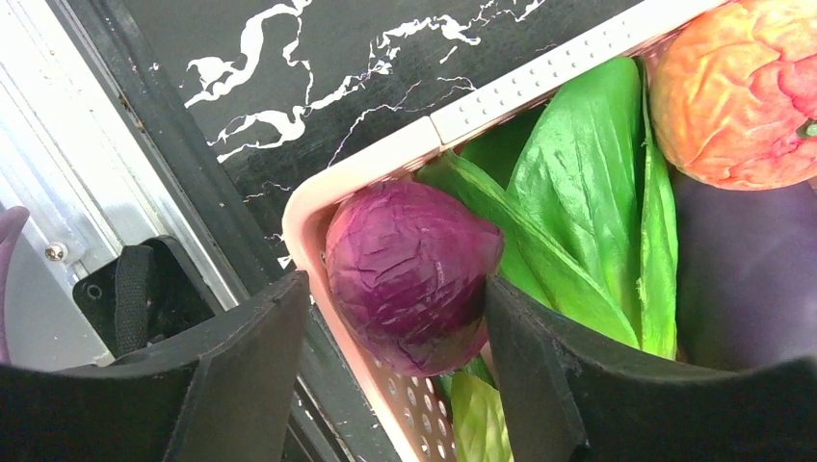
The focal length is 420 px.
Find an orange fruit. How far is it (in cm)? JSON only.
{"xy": [733, 86], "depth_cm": 12.6}
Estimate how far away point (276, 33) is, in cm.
21.4
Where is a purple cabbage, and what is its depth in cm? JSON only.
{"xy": [412, 247], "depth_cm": 12.7}
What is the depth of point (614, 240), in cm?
15.1
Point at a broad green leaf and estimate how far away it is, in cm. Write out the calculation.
Position in the image: (571, 188)
Opposite edges: (508, 194), (638, 195)
Span in the image = sqrt((638 - 508)^2 + (195 - 194)^2) = 130 px
True span: about 4.8 cm
Distance from the camera = focal length * true span / span in the image = 420 * 4.8 / 130 = 15.5 cm
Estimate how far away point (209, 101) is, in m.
0.221
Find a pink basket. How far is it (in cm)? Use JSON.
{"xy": [409, 409], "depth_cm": 16.5}
